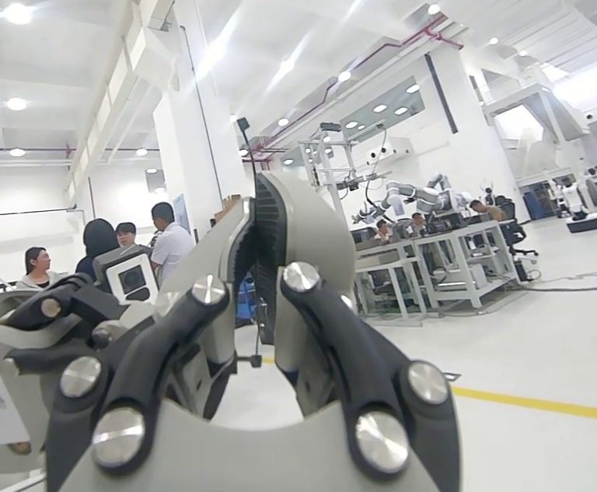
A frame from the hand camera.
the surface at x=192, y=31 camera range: 3.56 m
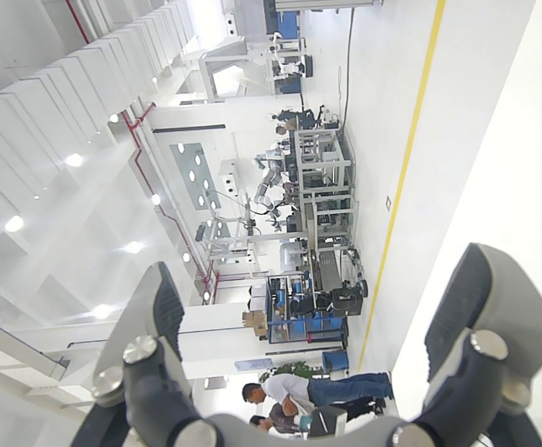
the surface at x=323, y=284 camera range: 4.35 m
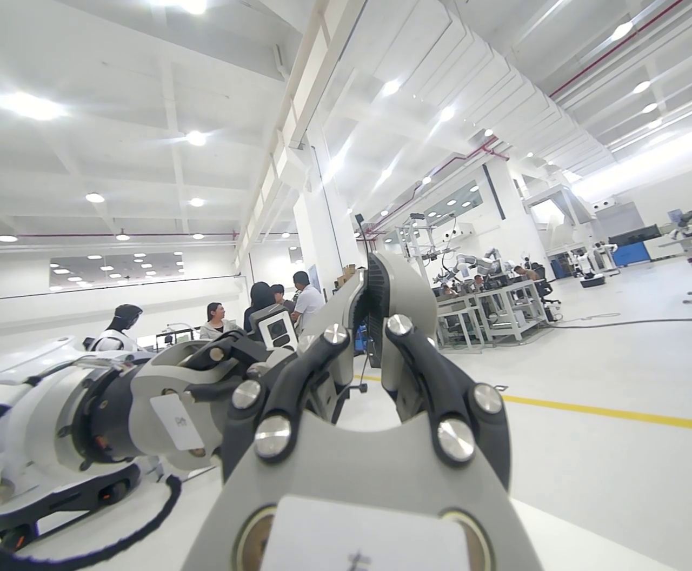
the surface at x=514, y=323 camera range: 3.33 m
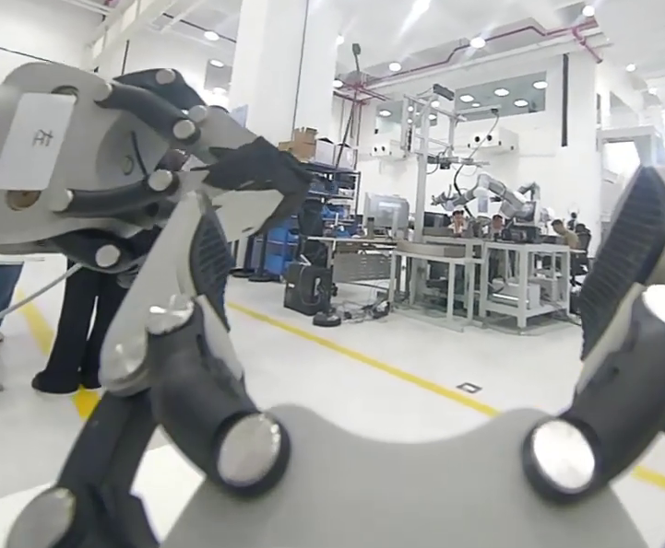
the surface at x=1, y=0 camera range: 5.60 m
